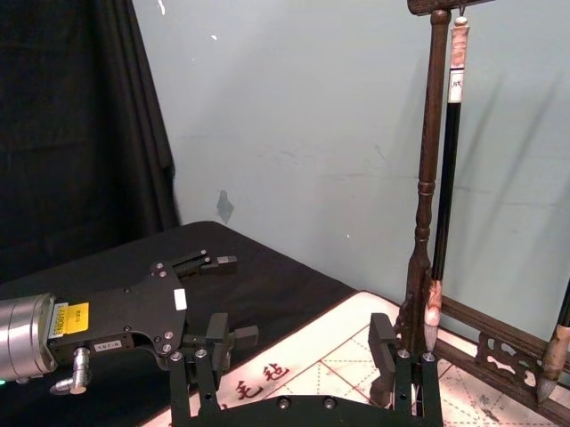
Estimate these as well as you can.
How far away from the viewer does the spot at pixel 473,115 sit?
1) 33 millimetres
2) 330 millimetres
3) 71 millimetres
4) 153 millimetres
2
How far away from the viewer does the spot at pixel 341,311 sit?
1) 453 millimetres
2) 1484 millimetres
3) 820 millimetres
1
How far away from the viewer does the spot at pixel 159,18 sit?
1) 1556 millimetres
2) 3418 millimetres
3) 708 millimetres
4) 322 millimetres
3
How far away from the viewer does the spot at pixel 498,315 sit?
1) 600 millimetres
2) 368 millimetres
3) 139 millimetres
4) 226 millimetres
2
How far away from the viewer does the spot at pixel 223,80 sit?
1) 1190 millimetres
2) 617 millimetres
2
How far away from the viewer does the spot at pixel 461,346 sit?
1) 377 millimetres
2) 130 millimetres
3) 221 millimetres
1
